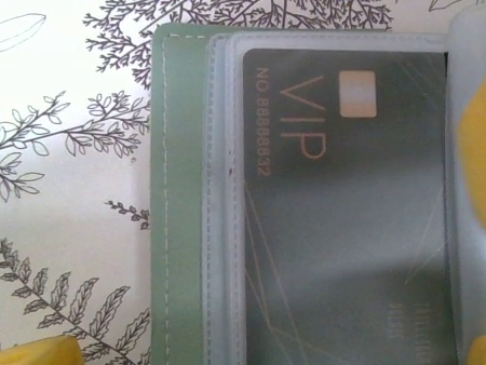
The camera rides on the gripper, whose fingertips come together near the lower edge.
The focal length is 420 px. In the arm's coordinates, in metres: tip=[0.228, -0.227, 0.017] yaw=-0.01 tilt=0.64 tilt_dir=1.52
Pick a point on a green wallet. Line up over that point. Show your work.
Green wallet: pixel (180, 264)
Spot straight below the gripper: (291, 353)
Error right in the image ~ -0.024 m
Error up in the image ~ 0.020 m
Image right, in the arm's axes = (cos(yaw), sin(yaw)) = (cos(-0.01), sin(-0.01)) = (1.000, -0.010)
Image up, in the arm's axes = (-sin(yaw), cos(yaw)) = (0.010, 1.000)
Move = error right * image right + error up * image up = -0.024 * (1.000, -0.010) + 0.020 * (0.010, 1.000) = (-0.024, 0.020) m
Goal = tip + move = (0.228, -0.227) + (-0.024, 0.020) = (0.204, -0.207) m
Length of the move = sqrt((-0.024)**2 + 0.020**2) = 0.031 m
Lined up before moving (within 0.02 m)? 0.031 >= 0.02, so no
